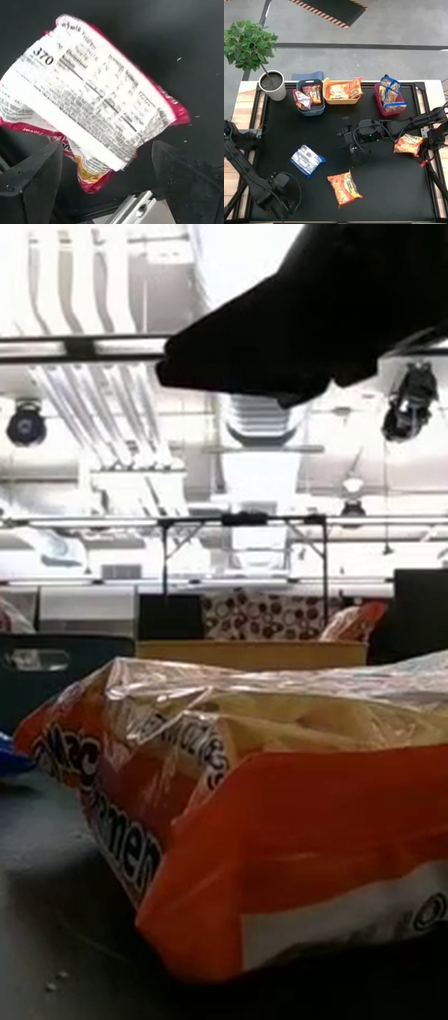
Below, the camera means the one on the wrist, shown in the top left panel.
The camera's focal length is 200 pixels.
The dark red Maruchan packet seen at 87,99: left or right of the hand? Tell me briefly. Left for the dark red Maruchan packet seen at 87,99.
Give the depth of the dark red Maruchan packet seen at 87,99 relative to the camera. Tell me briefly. It's roughly 10.7 cm from the lens.
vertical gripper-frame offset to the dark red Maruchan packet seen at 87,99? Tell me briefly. Around 2.6 cm up, I think.
